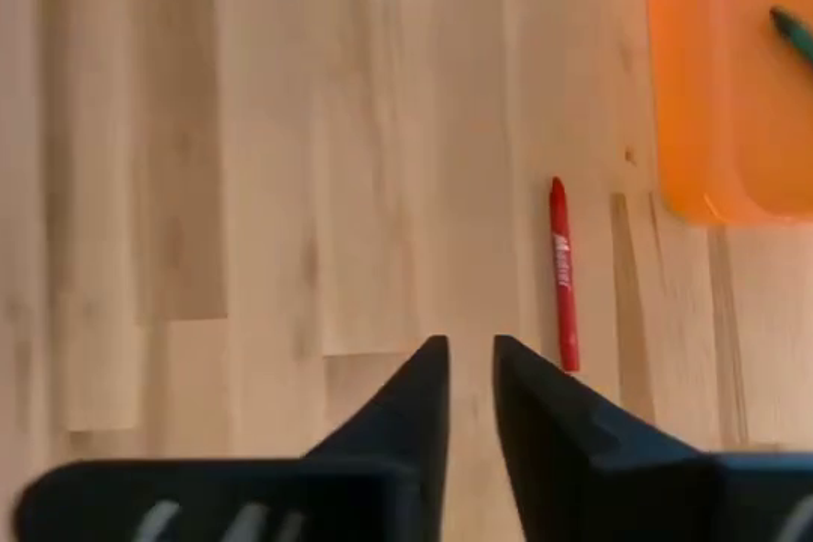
If the gripper needs to reach the red crayon at (563, 271), does it go left or right from the camera's viewpoint? Answer: Right
Mirror this picture across its vertical midline: is the red crayon at (563, 271) now right or left of centre? Answer: Left
Suppose the photo fades out column by column, beginning on the right. Is the orange bin at (753, 104) gone before the middle of the picture? Answer: Yes
